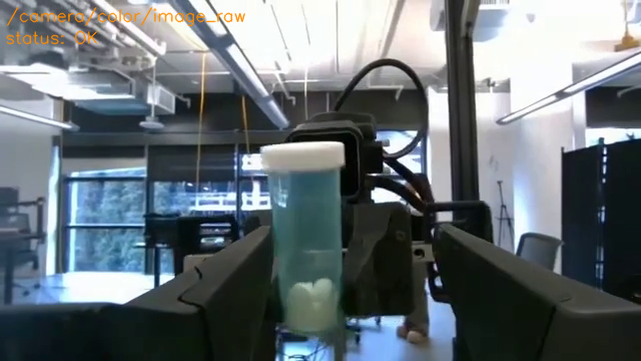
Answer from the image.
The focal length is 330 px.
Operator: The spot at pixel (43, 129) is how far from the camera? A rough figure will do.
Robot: 15 ft
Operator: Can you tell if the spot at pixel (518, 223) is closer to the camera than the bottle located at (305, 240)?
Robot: no
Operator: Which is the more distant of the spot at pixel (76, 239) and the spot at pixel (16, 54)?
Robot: the spot at pixel (76, 239)
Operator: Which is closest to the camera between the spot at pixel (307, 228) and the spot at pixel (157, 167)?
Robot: the spot at pixel (307, 228)
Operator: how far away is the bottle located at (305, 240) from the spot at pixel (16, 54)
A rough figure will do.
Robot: 14 ft
